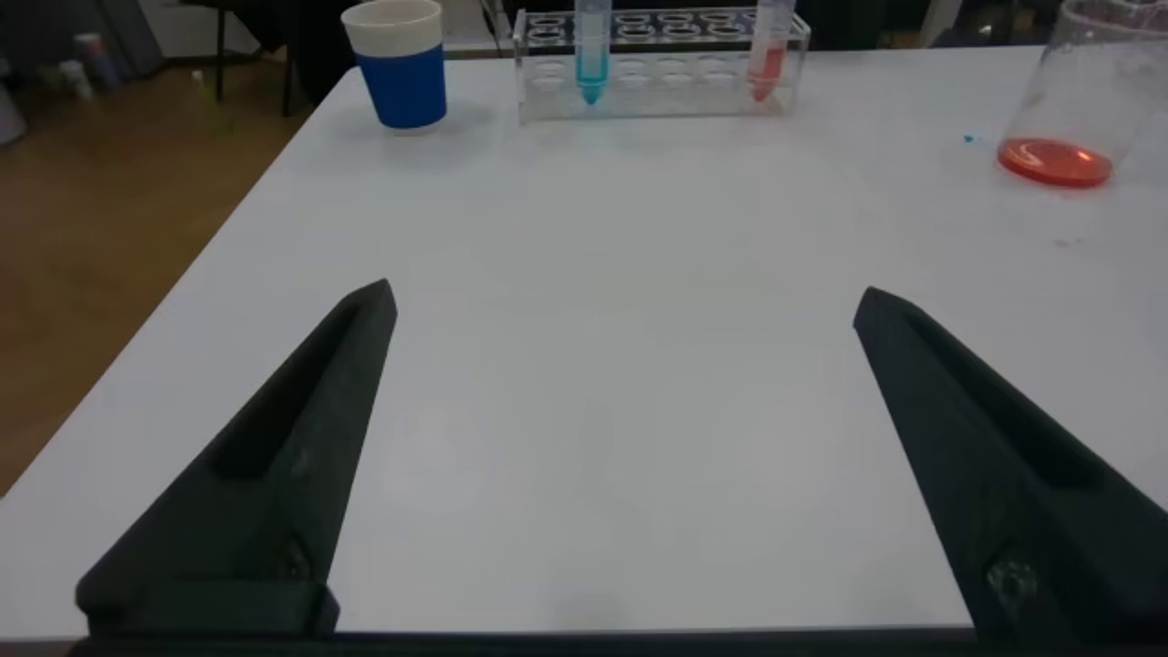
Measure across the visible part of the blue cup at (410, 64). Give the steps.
Actual span: about 6.2 cm
Edge pixels: (363, 67), (443, 63)
Apparent span = sqrt((443 - 363)^2 + (67 - 63)^2) = 80 px
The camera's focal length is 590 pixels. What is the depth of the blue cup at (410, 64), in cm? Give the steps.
Distance from the camera = focal length * actual span / apparent span = 590 * 6.2 / 80 = 45.7 cm
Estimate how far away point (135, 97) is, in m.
2.453
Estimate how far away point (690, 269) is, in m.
0.358
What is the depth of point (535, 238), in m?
0.385
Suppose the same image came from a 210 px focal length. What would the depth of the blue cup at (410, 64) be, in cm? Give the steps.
Distance from the camera = focal length * actual span / apparent span = 210 * 6.2 / 80 = 16.3 cm
